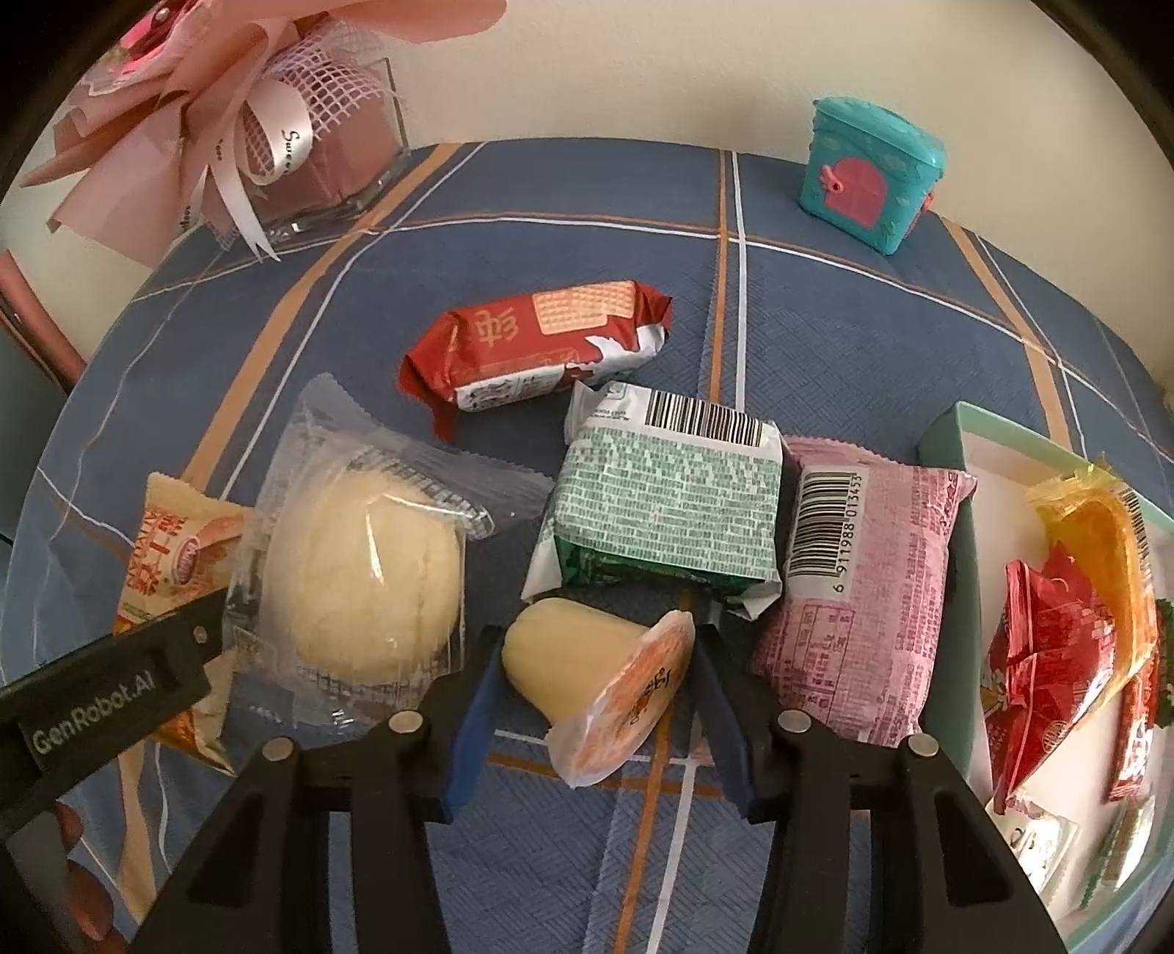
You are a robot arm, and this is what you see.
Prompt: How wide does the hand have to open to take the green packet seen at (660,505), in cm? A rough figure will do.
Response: 6 cm

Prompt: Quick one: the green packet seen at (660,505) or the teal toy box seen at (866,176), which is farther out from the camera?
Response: The teal toy box

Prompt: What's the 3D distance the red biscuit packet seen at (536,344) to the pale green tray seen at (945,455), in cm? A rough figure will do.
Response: 14 cm

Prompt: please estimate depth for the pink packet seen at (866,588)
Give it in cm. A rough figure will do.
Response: 9 cm

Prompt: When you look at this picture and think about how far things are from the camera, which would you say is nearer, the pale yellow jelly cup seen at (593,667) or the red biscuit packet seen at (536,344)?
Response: The pale yellow jelly cup

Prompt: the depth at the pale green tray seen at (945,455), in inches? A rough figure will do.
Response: 5 in

